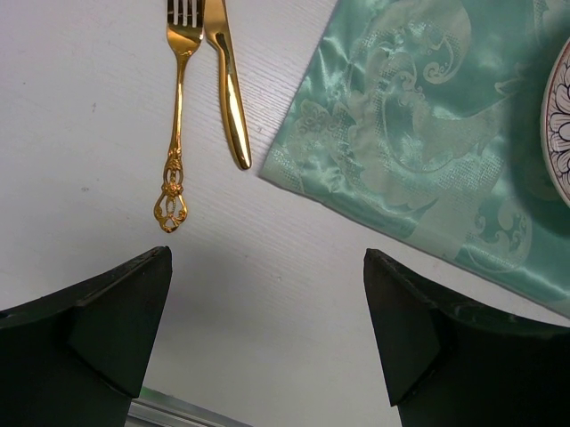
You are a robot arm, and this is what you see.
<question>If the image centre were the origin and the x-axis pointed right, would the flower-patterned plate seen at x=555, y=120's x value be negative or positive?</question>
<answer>positive</answer>
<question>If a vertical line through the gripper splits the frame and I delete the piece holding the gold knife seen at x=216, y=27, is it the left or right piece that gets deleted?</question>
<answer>left</answer>
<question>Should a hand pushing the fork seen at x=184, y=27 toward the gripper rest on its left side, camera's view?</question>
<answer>yes</answer>
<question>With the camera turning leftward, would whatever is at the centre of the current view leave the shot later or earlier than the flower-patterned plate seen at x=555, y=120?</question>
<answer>later</answer>
